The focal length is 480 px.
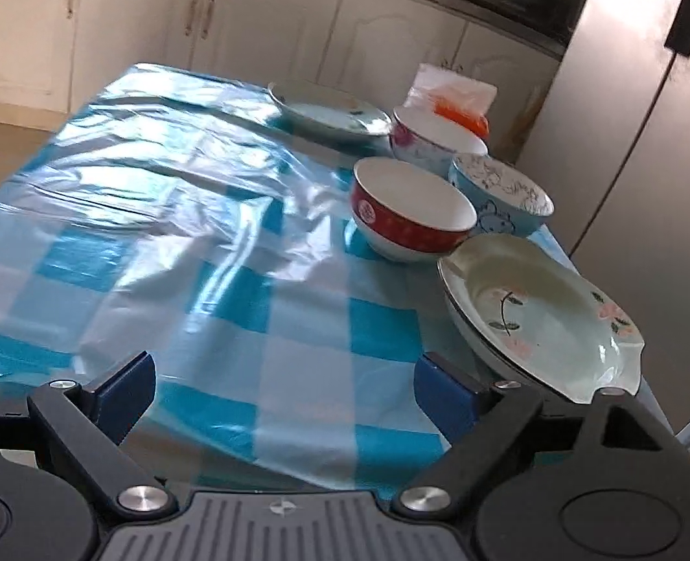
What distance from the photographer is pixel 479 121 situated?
2.162 feet

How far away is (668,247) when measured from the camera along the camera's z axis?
0.713 metres

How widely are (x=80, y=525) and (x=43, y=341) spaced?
8.05 inches

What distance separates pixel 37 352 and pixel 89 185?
173mm

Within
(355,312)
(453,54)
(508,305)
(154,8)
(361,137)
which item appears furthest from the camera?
(453,54)

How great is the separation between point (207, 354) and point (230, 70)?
121.9cm

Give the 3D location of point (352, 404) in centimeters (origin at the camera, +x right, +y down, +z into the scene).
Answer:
(0.4, 6.8, 26.9)

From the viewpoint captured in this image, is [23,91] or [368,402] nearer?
[368,402]

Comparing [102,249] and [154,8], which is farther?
[154,8]

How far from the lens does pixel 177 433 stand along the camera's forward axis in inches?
8.39

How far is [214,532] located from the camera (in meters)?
0.057

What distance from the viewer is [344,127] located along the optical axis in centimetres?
57.4

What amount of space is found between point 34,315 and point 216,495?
0.726ft

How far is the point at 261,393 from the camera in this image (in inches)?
10.00

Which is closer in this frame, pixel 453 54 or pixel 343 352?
pixel 343 352

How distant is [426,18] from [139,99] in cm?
102.1

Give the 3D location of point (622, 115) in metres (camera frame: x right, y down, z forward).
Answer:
(0.565, -0.319, 0.850)

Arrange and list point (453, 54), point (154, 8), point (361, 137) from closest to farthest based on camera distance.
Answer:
point (361, 137) → point (154, 8) → point (453, 54)

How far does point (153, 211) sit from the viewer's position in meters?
0.344

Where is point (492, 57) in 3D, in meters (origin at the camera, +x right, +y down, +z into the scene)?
(0.452, -0.653, 1.337)

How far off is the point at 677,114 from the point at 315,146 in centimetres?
66.9

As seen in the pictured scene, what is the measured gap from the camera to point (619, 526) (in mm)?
55

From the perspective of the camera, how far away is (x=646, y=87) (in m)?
0.787
